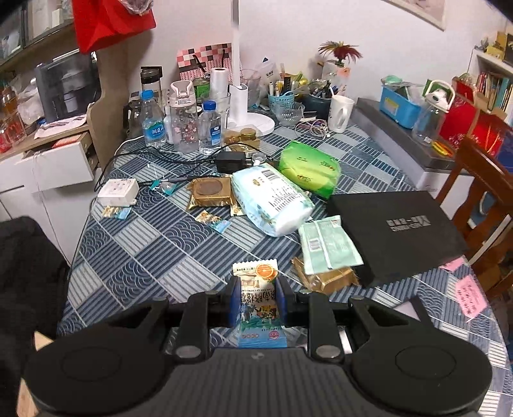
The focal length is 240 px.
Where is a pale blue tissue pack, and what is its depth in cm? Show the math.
Position in the image: (269, 199)
Endpoints: (241, 170), (298, 227)
Span in the image = √((298 - 241)² + (227 - 170)²) = 81 px
True span ≈ 15.9 cm
Depth = focal length × true span / span in the image = 240 × 15.9 / 81 = 47.1 cm
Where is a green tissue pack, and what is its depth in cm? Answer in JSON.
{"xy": [310, 168], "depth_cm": 48.0}
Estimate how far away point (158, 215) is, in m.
0.449
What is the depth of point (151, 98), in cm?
52.4
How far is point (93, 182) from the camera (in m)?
0.649
